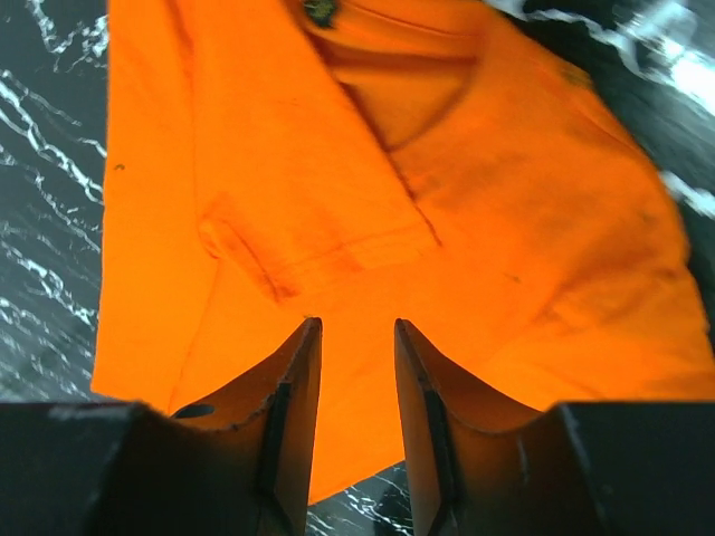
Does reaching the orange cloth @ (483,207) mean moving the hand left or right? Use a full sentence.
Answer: With the gripper as reference, the orange cloth sits to the right.
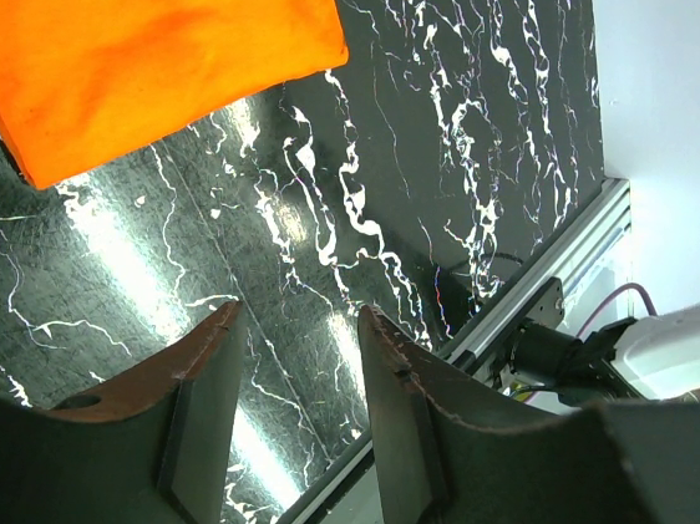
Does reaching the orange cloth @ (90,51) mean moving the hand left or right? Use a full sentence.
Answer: With the gripper as reference, the orange cloth sits to the left.
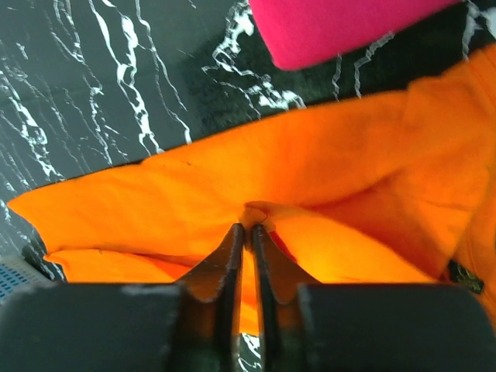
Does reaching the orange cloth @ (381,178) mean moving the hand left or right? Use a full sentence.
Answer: With the gripper as reference, the orange cloth sits to the right.
